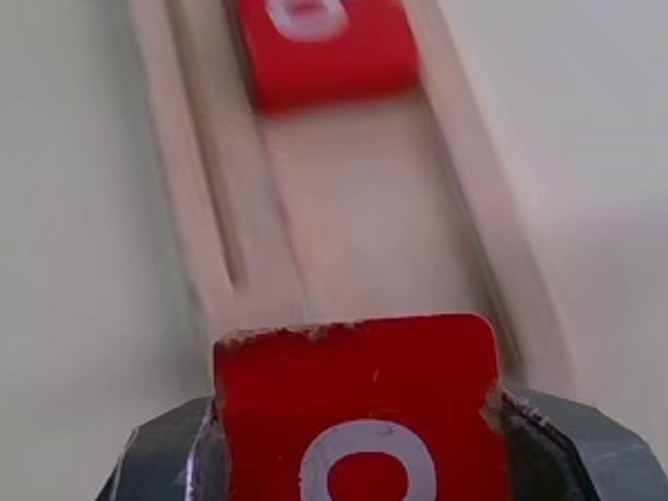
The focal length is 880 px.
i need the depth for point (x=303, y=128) 17.6cm
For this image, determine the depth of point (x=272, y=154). 17.2cm
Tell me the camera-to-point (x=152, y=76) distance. 17.5cm
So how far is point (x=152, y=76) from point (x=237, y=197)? 3.2cm
